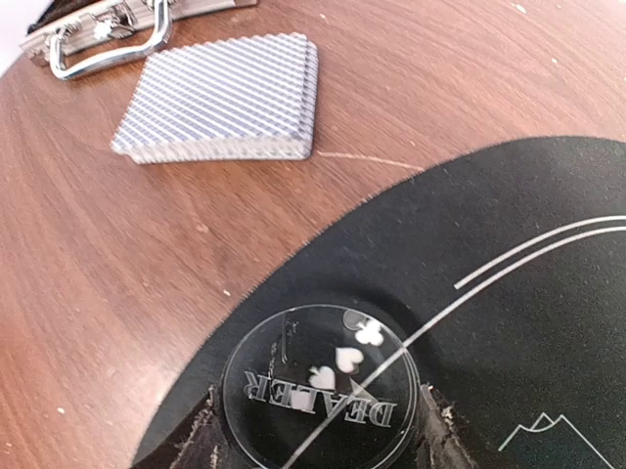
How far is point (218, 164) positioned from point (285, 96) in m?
0.041

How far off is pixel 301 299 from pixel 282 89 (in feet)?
0.274

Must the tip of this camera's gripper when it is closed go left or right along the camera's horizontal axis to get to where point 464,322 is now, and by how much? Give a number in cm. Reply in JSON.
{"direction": "right", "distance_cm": 5.0}

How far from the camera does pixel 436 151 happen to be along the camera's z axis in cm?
13.2

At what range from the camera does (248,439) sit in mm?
91

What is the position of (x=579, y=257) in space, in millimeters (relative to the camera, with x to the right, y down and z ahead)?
(110, 11, 110)

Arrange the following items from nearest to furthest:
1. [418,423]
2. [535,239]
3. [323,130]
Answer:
[418,423]
[535,239]
[323,130]

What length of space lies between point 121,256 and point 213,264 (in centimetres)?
4.6

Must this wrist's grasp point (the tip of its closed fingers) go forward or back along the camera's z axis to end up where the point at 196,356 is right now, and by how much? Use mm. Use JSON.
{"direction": "forward", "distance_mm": 19}

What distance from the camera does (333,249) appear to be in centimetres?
11.9

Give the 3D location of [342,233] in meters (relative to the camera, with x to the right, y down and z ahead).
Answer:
(0.009, 0.000, 0.121)

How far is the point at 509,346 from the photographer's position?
102 mm

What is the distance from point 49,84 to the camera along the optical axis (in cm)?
17.9

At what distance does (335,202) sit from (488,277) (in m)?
0.065

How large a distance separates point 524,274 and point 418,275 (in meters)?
0.044

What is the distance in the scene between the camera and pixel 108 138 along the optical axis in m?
0.151

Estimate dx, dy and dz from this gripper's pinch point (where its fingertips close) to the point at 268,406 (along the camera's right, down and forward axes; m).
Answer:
(-0.018, 0.002, 0.004)

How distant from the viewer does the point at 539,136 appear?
131mm

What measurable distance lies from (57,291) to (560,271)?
226mm

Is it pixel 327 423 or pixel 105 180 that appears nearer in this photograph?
pixel 327 423

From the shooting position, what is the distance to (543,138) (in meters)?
0.128

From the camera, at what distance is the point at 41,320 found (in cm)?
12.1

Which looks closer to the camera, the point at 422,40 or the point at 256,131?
the point at 256,131

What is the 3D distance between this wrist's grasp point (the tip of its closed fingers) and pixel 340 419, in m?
0.008

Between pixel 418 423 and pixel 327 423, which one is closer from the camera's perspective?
pixel 418 423

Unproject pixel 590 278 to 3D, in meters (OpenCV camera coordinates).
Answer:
(0.115, 0.020, 0.106)

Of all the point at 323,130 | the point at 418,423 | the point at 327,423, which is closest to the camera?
the point at 418,423
